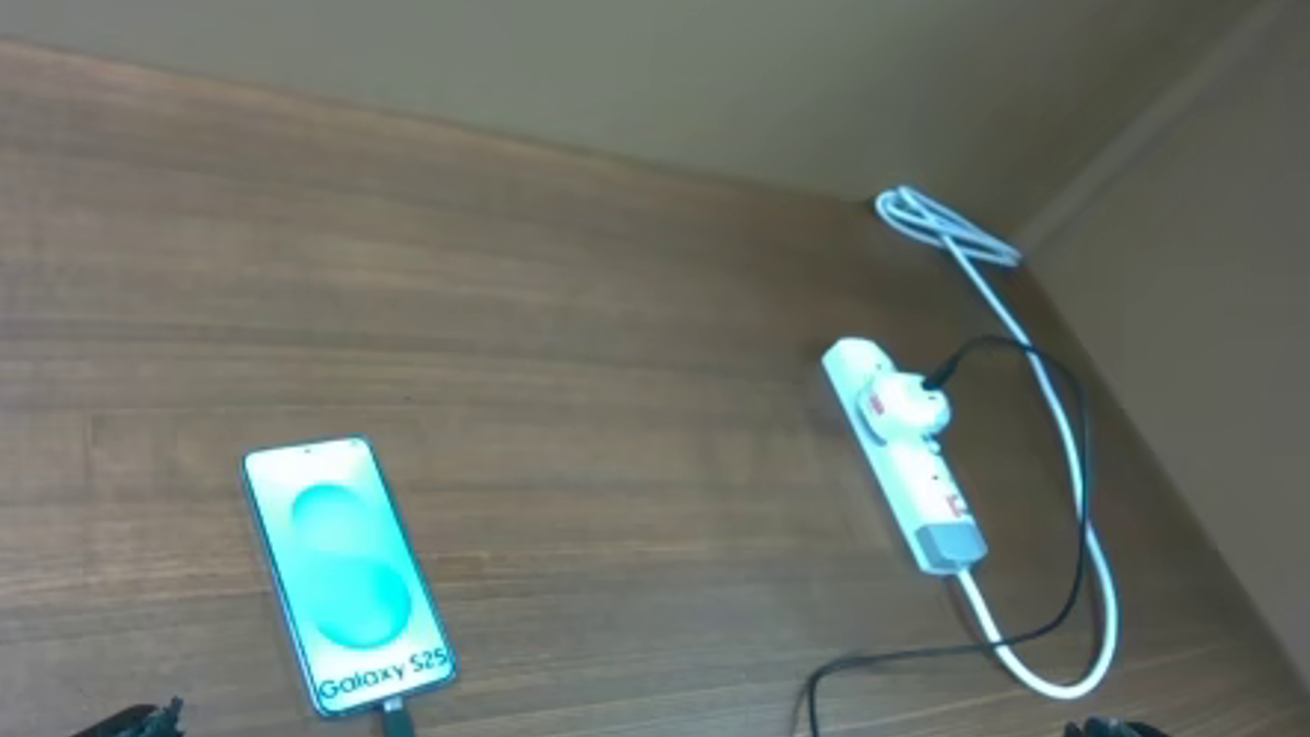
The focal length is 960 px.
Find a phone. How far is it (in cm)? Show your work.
Position in the image: (350, 584)
Opposite edges: (278, 590), (410, 548)
Size in pixels = sqrt((410 - 278)**2 + (590 - 548)**2) = 139 px
Real size ~ 6.8 cm
Distance = focal length * real size / size in pixels = 960 * 6.8 / 139 = 47.0 cm
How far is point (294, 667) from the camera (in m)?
0.45
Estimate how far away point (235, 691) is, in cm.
42.7
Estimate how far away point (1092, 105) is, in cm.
97.4
